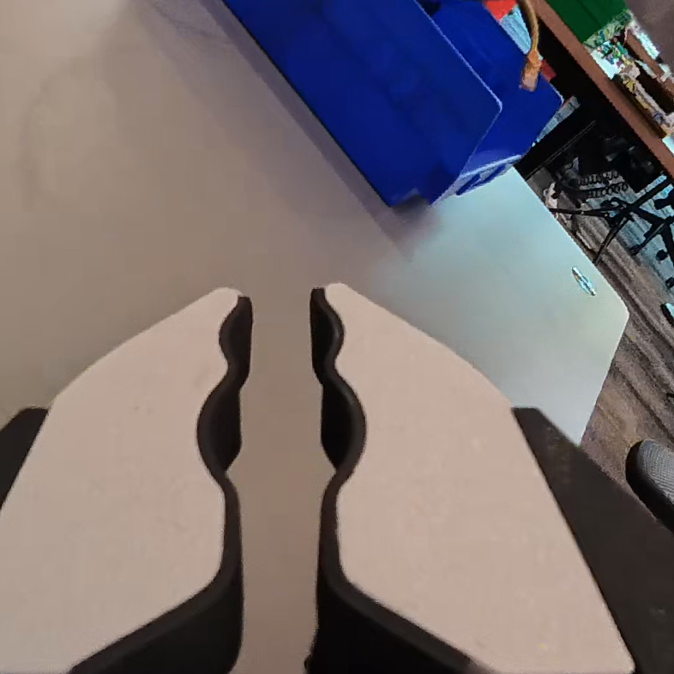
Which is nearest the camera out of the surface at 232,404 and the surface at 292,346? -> The surface at 232,404
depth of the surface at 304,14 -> 466 millimetres
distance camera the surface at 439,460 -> 87 millimetres
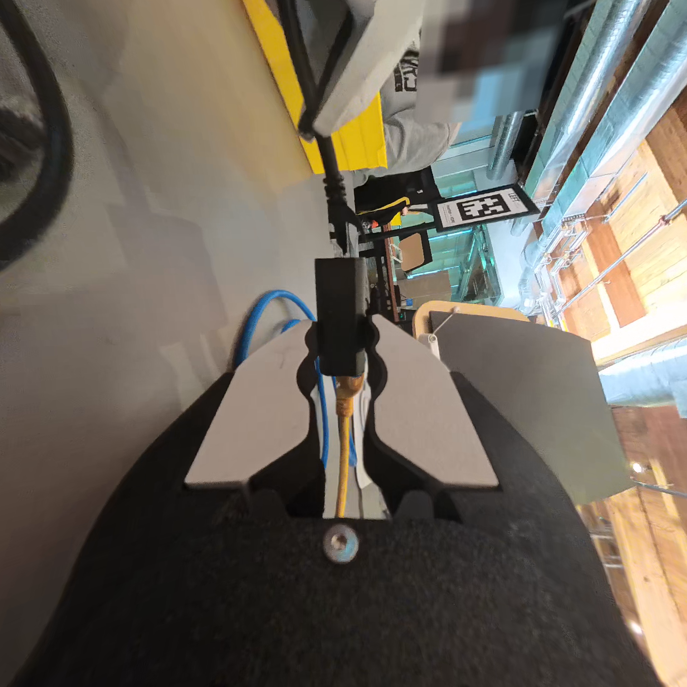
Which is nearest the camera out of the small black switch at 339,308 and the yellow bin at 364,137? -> The small black switch
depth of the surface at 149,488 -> 61 millimetres
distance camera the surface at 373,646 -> 39 millimetres
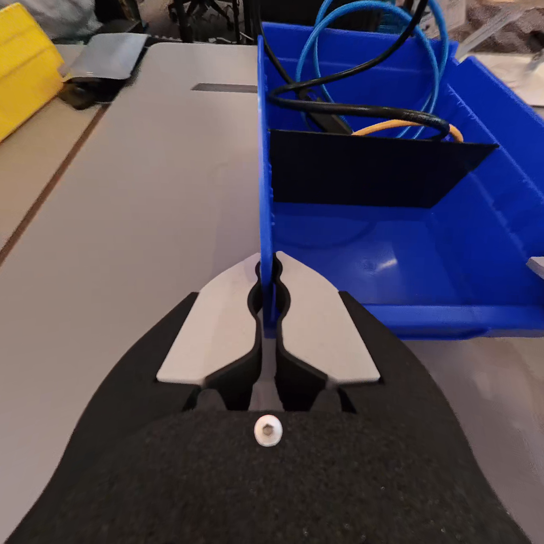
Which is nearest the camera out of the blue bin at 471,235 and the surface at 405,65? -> The blue bin at 471,235
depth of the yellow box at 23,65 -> 349 millimetres
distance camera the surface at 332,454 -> 45 millimetres
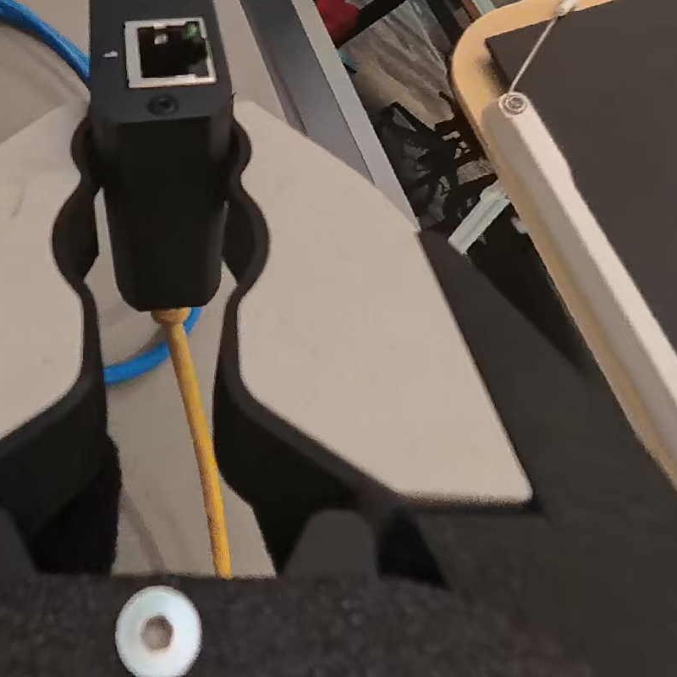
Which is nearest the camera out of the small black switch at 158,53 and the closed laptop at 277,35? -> The small black switch
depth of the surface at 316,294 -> 87 millimetres
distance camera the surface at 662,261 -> 358 millimetres
